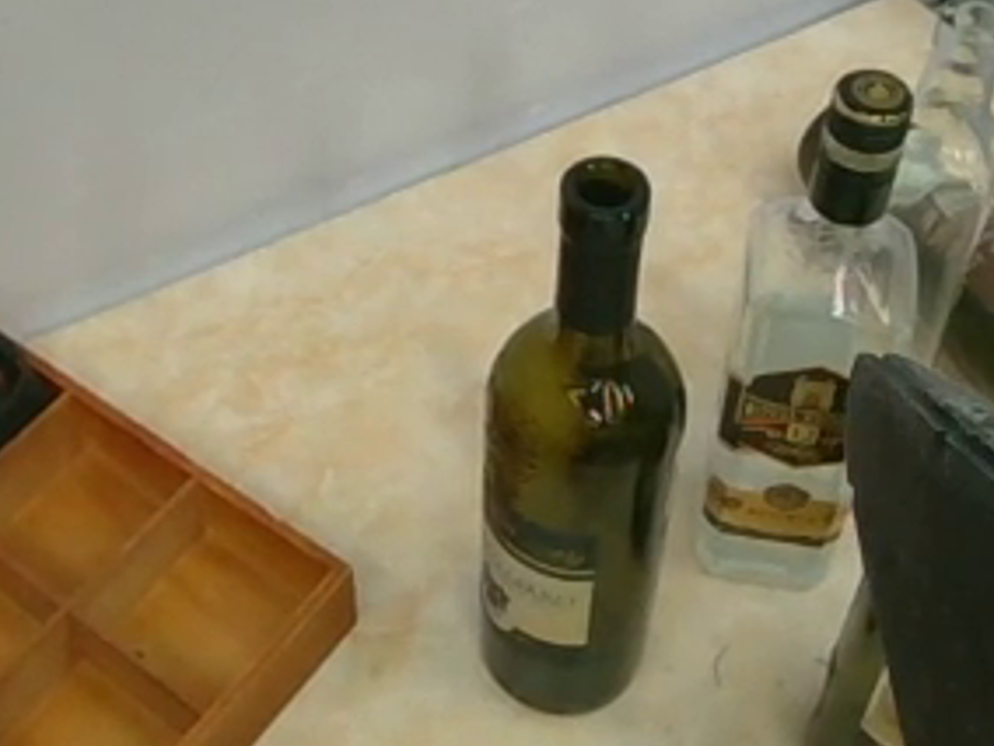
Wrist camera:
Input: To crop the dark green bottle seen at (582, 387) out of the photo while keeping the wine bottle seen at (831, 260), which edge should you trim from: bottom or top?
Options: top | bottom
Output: bottom
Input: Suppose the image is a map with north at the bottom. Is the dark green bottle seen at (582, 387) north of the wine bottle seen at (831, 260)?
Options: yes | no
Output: yes
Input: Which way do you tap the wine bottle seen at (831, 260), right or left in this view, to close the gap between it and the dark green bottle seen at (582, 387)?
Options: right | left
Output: left
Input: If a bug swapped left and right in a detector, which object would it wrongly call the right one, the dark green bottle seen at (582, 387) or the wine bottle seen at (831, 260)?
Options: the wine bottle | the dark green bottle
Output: the dark green bottle
